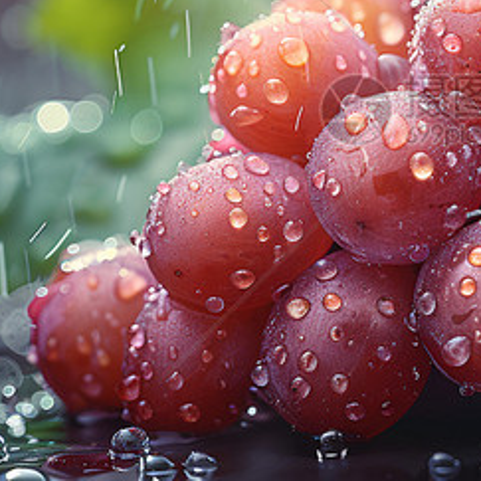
1. which is deeper the surface at x=347, y=90 or the surface at x=66, y=228
the surface at x=66, y=228
2. How far does the camera sit from the surface at x=363, y=369? Answer in millimetres. A rough figure will do.
175mm
3. How far off is the grape at x=232, y=232 from whoever took this picture? Answer in millimetres. A rough figure will do.
175mm
4. At what distance from the camera does the surface at x=212, y=258 appear? Answer in millimetres. A rough figure will do.
176mm
